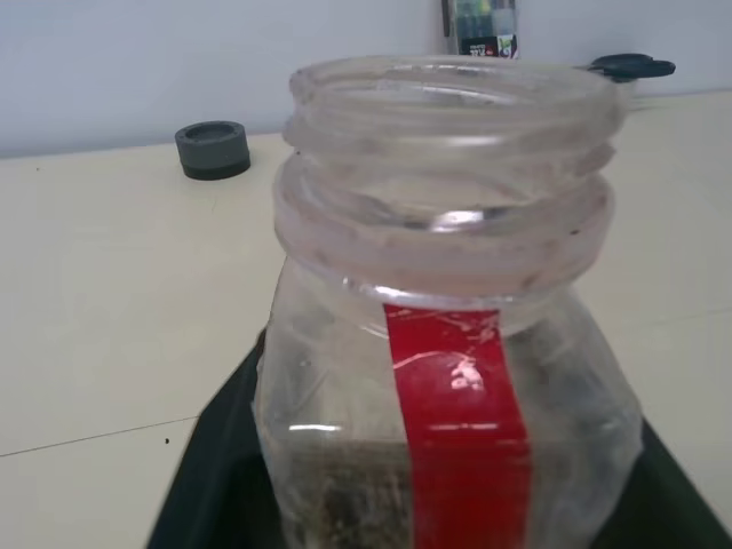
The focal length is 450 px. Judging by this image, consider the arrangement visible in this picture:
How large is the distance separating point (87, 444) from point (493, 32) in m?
0.510

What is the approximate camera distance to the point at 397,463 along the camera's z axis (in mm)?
78

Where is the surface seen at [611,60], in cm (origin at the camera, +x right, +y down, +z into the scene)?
(29.4, -26.1, 53.5)

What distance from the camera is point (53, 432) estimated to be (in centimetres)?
20.1

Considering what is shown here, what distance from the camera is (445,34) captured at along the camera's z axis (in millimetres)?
484

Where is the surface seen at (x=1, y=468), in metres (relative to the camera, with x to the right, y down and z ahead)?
(-0.153, 0.081, 0.187)

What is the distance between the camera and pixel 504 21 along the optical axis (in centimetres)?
48.4

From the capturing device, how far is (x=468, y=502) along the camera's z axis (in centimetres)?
7.5

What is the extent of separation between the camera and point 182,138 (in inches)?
16.77

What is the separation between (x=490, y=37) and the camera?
477 millimetres

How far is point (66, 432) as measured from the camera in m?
0.201

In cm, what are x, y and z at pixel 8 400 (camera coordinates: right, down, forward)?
(-17.4, 6.1, 21.7)

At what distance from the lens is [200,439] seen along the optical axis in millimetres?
74
